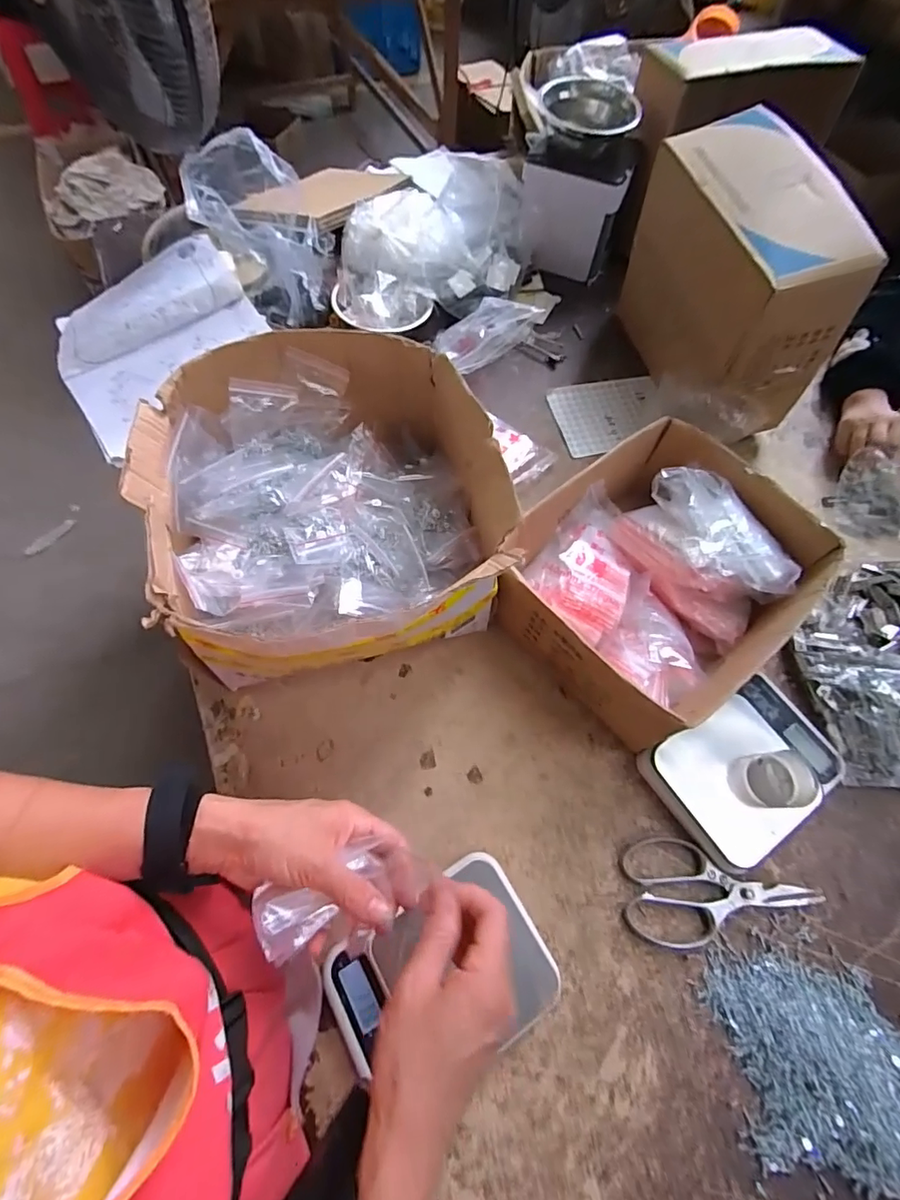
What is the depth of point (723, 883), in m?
0.508
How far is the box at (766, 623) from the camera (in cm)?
59.6
